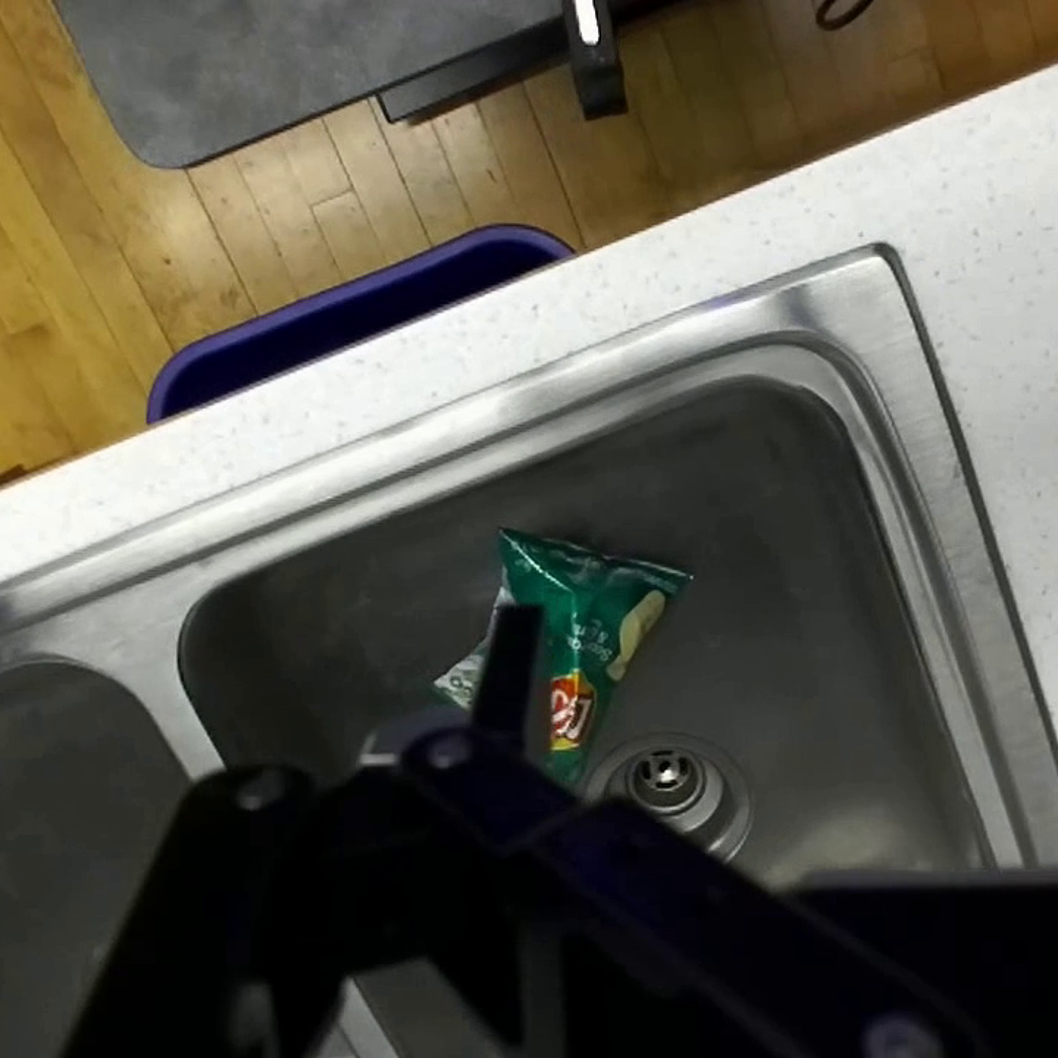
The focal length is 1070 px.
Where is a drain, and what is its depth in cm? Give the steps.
Pixel: (667, 773)
Opposite edges: (610, 752), (750, 817)
Span in the image = √((750 − 610)² + (817 − 752)²) = 154 px
Real span ≈ 10.7 cm
Depth = focal length × real span / span in the image = 1070 × 10.7 / 154 = 74.3 cm
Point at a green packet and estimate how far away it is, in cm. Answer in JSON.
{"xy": [603, 592], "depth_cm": 61.9}
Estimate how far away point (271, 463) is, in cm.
50.8
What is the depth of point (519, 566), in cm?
61.8
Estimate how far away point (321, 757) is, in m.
0.661
